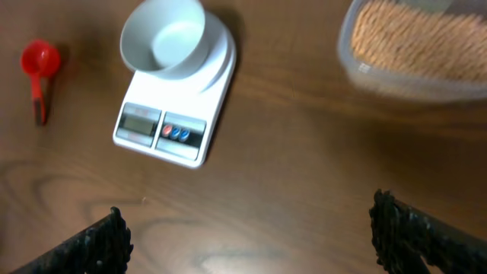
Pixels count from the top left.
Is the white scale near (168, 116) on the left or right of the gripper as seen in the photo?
Left, as far as I can tell.
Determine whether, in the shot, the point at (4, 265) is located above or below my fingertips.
The point at (4, 265) appears below the fingertips in the shot.
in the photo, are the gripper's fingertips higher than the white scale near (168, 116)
No.
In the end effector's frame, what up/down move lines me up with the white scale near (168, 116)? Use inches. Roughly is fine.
Move the gripper 2 inches down.
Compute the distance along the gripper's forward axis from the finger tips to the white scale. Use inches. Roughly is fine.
Around 10 inches forward.
